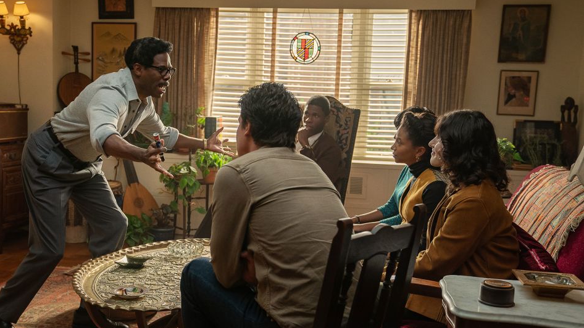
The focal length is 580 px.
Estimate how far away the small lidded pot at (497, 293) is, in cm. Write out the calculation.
Edge pixels: (479, 293), (514, 293)
Actual size: about 10.2 cm
Apparent size = 514 - 479 = 35 px
Distance = focal length * actual size / apparent size = 580 * 10.2 / 35 = 169.0 cm
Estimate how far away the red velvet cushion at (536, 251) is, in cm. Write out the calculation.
Edge pixels: (518, 225), (518, 269)
Actual size: about 16.8 cm
Apparent size = 269 - 225 = 44 px
Distance = focal length * actual size / apparent size = 580 * 16.8 / 44 = 221.5 cm
